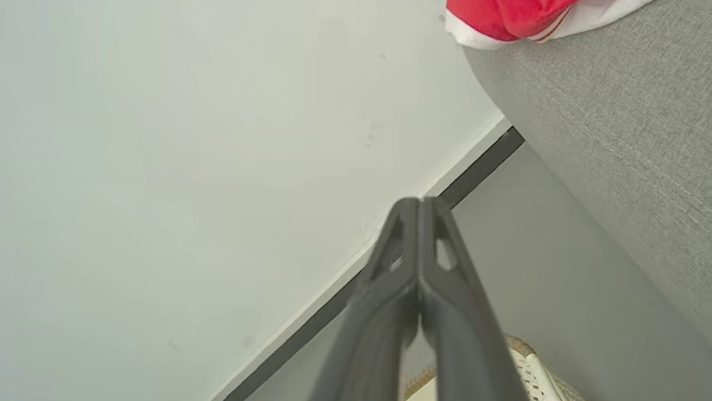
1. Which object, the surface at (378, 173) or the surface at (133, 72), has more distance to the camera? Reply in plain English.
The surface at (378, 173) is the farther one.
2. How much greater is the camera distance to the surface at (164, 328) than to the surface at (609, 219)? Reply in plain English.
That's about 62.8 cm.
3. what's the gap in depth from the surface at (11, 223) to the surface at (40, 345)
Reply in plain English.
Looks like 14.5 cm.
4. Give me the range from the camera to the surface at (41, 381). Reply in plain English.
It's 93.6 cm away.
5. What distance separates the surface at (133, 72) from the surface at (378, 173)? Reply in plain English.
I'd say 35.0 cm.
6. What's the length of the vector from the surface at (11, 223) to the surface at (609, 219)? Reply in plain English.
The distance is about 80.2 cm.
